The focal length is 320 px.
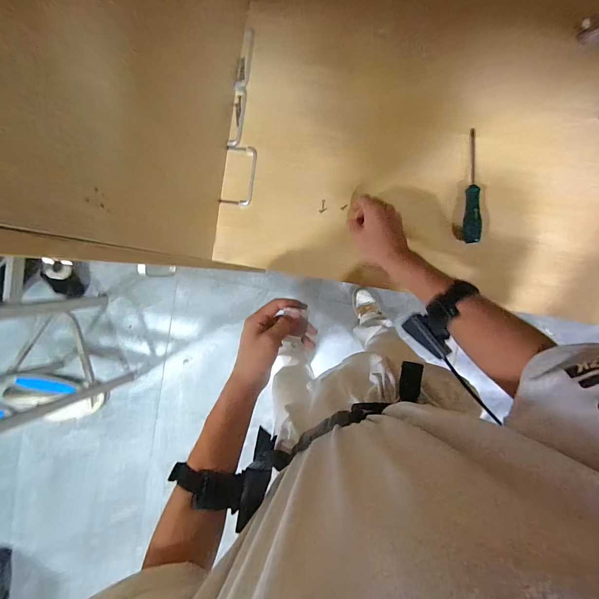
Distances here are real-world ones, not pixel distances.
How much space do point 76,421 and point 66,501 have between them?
1.359 ft

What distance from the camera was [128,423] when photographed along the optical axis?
1430 millimetres

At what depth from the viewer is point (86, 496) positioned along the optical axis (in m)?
1.49

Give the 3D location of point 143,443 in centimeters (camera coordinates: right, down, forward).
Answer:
(-69.7, 64.7, 145.6)

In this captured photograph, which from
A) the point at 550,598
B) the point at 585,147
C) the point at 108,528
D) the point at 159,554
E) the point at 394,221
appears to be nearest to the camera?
the point at 550,598

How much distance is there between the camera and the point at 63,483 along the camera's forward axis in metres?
1.48

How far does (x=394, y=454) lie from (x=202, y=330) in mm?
1195

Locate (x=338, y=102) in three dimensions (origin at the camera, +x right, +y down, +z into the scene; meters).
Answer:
(0.069, -0.349, 0.575)

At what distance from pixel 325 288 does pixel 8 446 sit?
157.6cm

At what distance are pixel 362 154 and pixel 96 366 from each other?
1.32m

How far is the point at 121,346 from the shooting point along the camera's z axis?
1.39 metres

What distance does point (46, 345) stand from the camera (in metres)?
1.32

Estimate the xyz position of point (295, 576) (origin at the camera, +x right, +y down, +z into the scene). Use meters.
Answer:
(-0.002, 0.173, 0.203)

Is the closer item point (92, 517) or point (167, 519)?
point (167, 519)

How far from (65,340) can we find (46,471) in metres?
0.62

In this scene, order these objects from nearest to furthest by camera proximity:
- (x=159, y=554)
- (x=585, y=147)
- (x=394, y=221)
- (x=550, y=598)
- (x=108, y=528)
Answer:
(x=550, y=598) < (x=159, y=554) < (x=394, y=221) < (x=585, y=147) < (x=108, y=528)

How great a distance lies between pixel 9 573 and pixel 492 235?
2288mm

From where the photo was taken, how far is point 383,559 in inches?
7.33

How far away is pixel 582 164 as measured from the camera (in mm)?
561

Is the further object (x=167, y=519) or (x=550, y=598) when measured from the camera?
(x=167, y=519)

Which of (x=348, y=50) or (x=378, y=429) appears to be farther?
(x=348, y=50)

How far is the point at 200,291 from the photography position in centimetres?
135.8

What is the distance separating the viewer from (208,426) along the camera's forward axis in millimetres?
387
